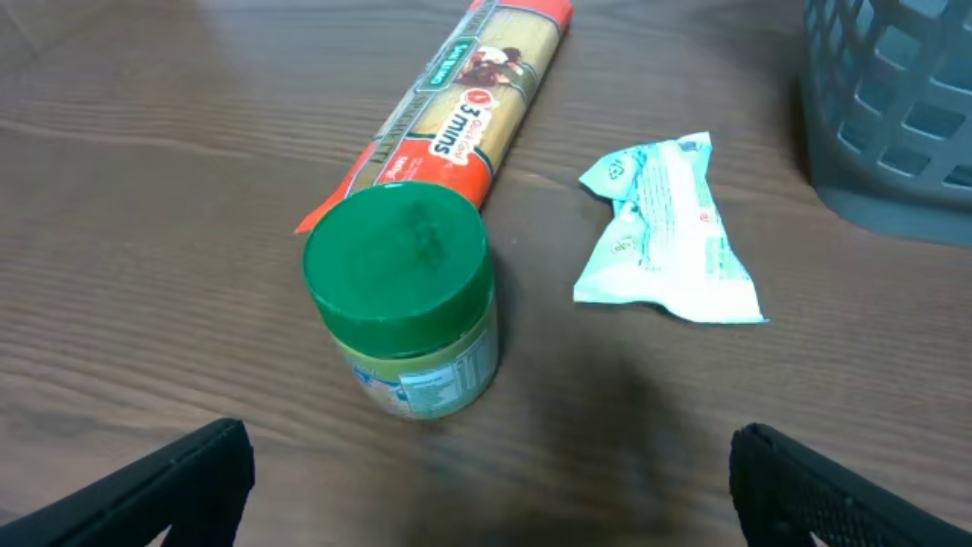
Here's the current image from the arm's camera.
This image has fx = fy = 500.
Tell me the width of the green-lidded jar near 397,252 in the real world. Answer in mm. 59mm
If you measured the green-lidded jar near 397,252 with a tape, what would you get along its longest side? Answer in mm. 97mm
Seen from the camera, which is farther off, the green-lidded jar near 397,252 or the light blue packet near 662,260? The light blue packet
